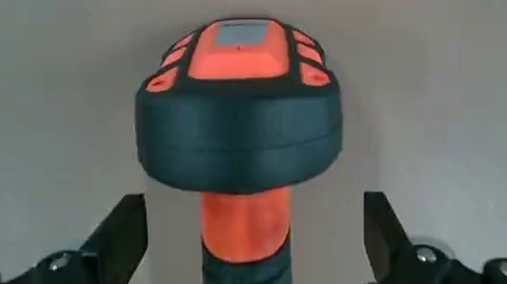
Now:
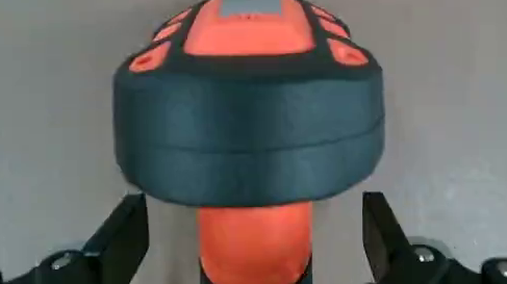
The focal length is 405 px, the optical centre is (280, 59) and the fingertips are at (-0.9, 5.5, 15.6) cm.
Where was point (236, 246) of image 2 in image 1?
[229, 227]
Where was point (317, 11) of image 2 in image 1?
[297, 36]
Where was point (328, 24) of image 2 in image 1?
[304, 48]
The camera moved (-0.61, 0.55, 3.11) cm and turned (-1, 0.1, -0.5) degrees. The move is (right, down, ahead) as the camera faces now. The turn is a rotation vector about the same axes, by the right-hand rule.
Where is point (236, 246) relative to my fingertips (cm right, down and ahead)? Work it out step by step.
Same point in image 1: (229, 227)
Lens distortion: small
Without the rotation = (229, 227) rotated by (1, -0.1, 0.5) degrees = (227, 218)
Parallax in y = 218 − 246 = -28 px
Pixels from centre = 218 − 59 = 159 px
Depth = (focal length × move down − pixels from centre × move ahead) ÷ parallax = (405 × 0.55 − 159 × 3.11) ÷ (-28) = (222.75 − 494.49) ÷ (-28) = -271.74 ÷ (-28) = 9.7 cm
Right of the camera = (x − centre x) × depth ÷ focal length = (236 − 280) × 9.7 ÷ 405 = -1.1 cm
Down from the camera = (y − centre y) × depth ÷ focal length = (246 − 59) × 9.7 ÷ 405 = 4.5 cm
Offset = (right, down, depth) − fingertips = (-1.1, 4.5, 9.7) − (-0.9, 5.5, 15.6) = (-0.2, -1.0, -5.9) cm
Between the fingers? no
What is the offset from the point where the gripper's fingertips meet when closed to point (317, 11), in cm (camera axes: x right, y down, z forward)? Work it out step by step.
Same point in image 1: (297, 36)
Lens distortion: small
Without the rotation = (297, 36) rotated by (1, -0.1, 0.5) degrees = (297, 29)
Parallax in x = 297 − 317 = -20 px
Pixels from centre = 297 − 280 = 17 px
Depth = (focal length × move right − pixels from centre × move ahead) ÷ parallax = (405 × (-0.61) − 17 × 3.11) ÷ (-20) = (-247.05 − 52.87) ÷ (-20) = -299.92 ÷ (-20) = 15.0 cm
Right of the camera = (x − centre x) × depth ÷ focal length = (317 − 280) × 15.0 ÷ 405 = 1.4 cm
Down from the camera = (y − centre y) × depth ÷ focal length = (11 − 59) × 15.0 ÷ 405 = -1.8 cm
Offset = (right, down, depth) − fingertips = (1.4, -1.8, 15.0) − (-0.9, 5.5, 15.6) = (2.3, -7.3, -0.6) cm
Between the fingers? no
